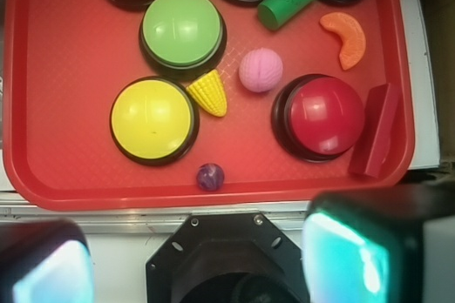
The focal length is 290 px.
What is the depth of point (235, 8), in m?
0.297
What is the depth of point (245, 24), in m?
0.297
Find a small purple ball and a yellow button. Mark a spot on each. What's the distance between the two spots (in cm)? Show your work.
Small purple ball: pixel (211, 173), depth ~ 26.6 cm
Yellow button: pixel (151, 111), depth ~ 25.2 cm
Offset across the image ~ 7.8 cm
Depth offset = 26.6 - 25.2 = 1.4 cm
Distance = sqrt(offset across the image**2 + depth offset**2) = sqrt(7.8**2 + 1.4**2) = 7.9 cm
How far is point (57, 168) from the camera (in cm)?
28.5
